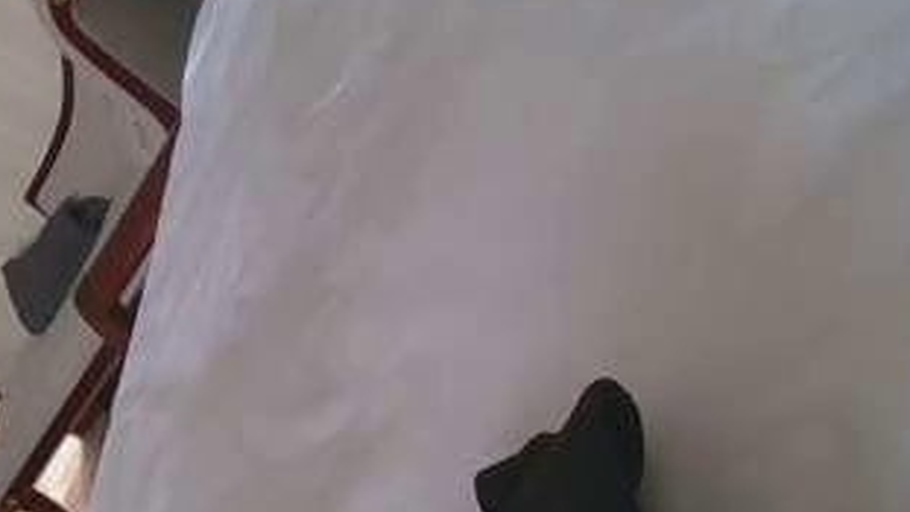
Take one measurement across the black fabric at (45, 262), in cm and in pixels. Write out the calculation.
Actual size ≈ 42.8 cm
Edge pixels: (18, 311), (83, 197)
Size in the image = √((83 - 18)² + (311 - 197)²) = 131 px
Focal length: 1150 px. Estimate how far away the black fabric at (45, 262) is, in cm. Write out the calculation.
Distance = focal length × actual size / size in the image = 1150 × 42.8 / 131 = 375.7 cm
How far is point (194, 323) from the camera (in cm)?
73.2
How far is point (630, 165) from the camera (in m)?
0.350
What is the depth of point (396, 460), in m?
0.403
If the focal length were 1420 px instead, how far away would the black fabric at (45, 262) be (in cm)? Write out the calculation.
Distance = focal length × actual size / size in the image = 1420 × 42.8 / 131 = 463.9 cm
